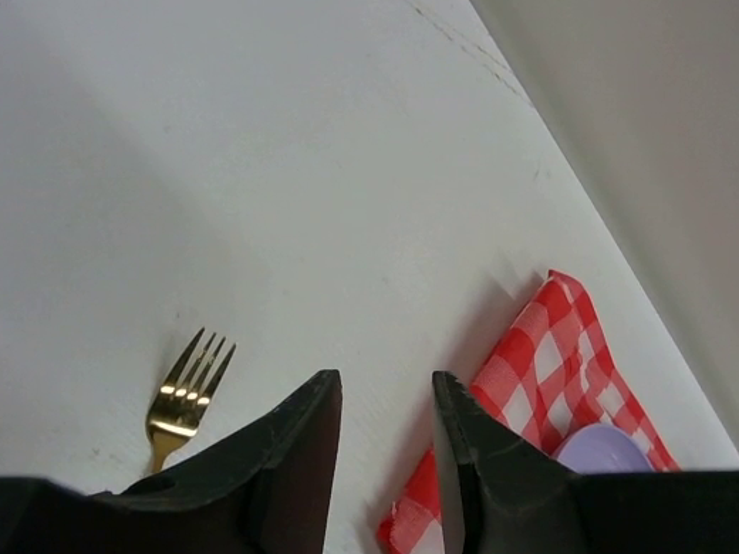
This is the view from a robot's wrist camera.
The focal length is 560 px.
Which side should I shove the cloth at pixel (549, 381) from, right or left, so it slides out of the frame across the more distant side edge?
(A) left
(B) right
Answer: (B)
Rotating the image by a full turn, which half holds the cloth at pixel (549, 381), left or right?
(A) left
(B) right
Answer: (B)
